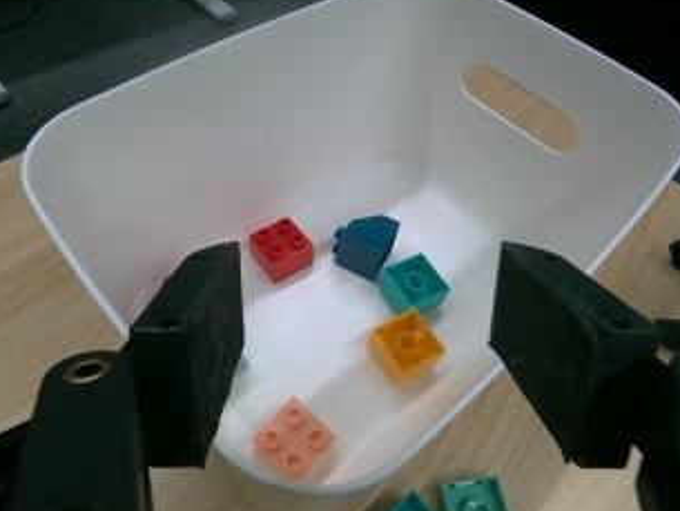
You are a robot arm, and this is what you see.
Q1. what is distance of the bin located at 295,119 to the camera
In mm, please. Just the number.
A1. 293

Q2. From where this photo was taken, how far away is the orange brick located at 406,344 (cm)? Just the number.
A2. 28.5

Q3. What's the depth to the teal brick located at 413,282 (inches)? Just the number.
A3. 12.3

